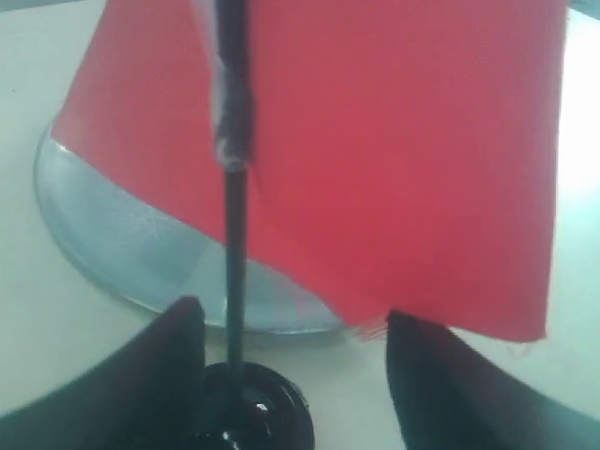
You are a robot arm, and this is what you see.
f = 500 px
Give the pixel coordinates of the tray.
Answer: [119, 243]
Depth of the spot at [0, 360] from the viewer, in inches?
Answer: approximately 9.2 inches
